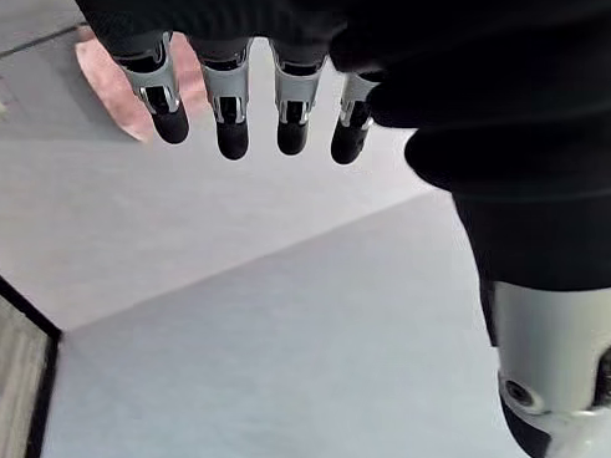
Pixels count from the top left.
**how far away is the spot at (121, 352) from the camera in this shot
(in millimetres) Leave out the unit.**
1271

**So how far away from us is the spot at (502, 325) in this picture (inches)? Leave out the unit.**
4.1

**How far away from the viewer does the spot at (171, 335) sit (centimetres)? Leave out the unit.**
129.3

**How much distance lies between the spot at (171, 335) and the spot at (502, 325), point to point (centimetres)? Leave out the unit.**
134.4

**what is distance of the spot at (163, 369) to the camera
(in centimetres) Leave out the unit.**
118.7

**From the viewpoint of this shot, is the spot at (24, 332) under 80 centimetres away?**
no

